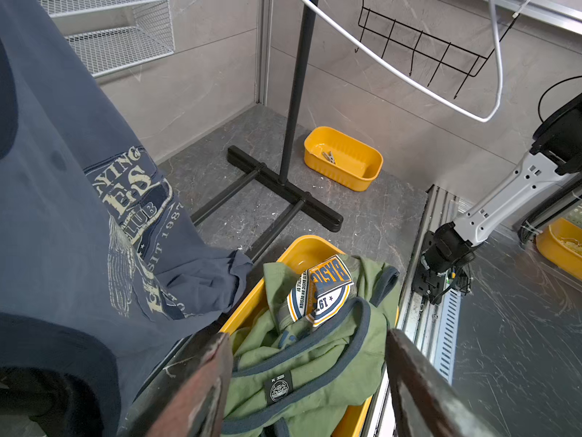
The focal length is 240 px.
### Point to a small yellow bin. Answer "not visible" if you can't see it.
[343, 159]

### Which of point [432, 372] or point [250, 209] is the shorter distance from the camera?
Point [432, 372]

